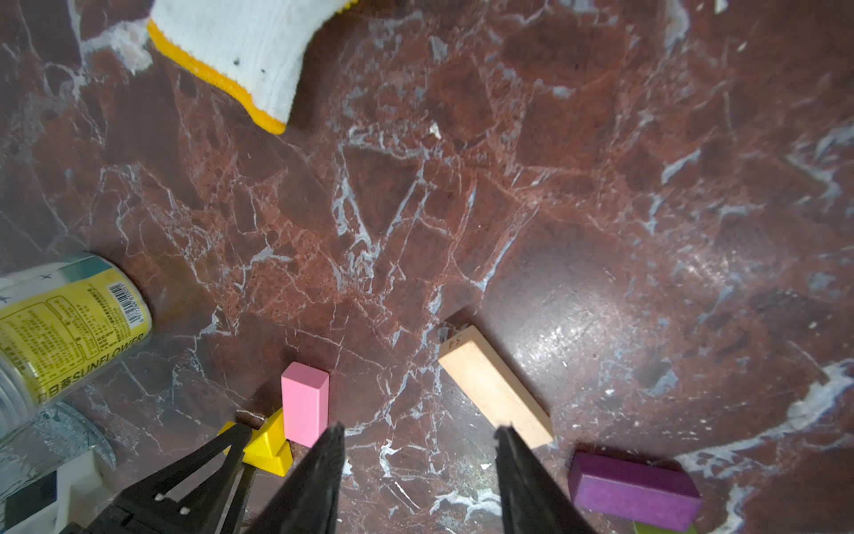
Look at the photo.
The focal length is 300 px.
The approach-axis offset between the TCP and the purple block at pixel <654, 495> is 3.5 cm.
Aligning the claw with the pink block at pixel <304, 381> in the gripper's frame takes 7.9 cm left and 6.7 cm down.
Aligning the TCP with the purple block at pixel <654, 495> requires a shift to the right.
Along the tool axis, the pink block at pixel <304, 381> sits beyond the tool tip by 8.7 cm.
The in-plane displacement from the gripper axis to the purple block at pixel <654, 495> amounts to 13.1 cm right and 9.3 cm down.
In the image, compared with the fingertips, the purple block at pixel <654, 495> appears lower.
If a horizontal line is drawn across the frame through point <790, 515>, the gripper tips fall above it.
